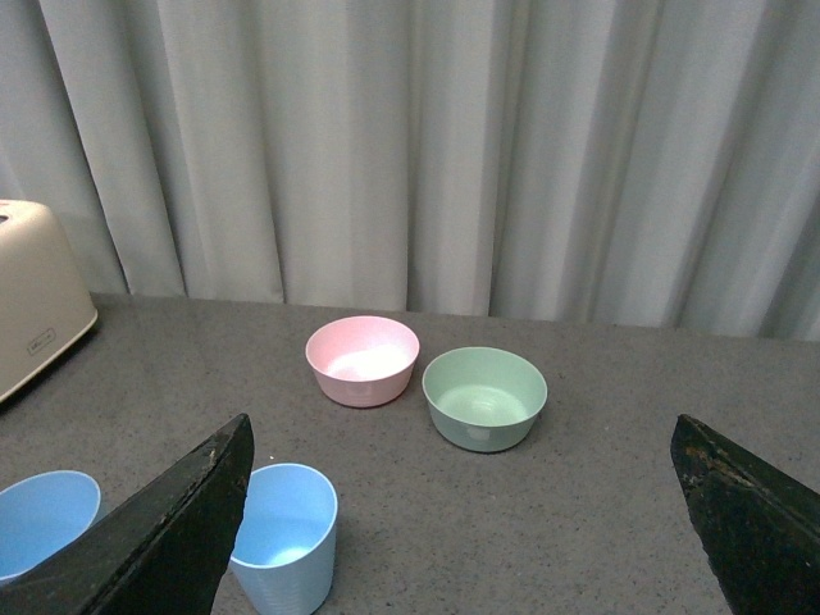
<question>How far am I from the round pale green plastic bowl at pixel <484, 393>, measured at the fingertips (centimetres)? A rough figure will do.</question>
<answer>That's about 44 centimeters.</answer>
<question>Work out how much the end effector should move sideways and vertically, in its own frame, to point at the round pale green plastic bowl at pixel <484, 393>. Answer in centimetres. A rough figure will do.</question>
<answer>Move the gripper 7 centimeters right and 27 centimeters down.</answer>
